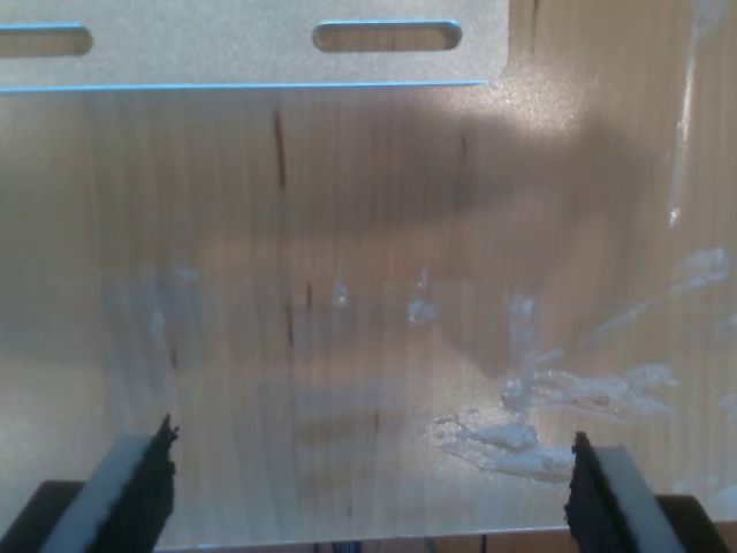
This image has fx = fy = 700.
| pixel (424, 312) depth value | 162 mm |
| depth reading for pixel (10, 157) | 146 mm |
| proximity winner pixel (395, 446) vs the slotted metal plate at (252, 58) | the slotted metal plate at (252, 58) |
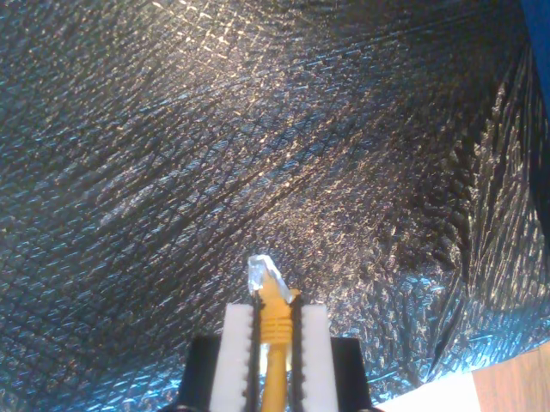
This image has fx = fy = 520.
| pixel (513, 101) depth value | 345 mm |
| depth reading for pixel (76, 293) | 320 mm |
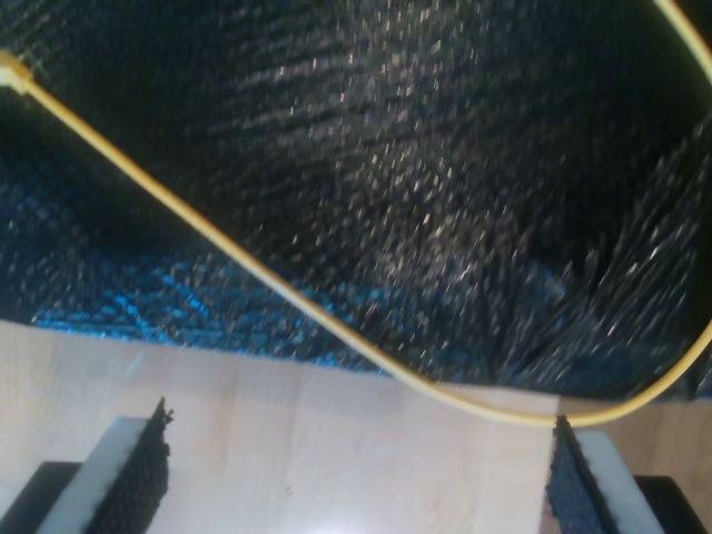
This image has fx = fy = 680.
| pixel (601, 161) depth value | 391 mm |
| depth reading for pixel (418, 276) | 388 mm |
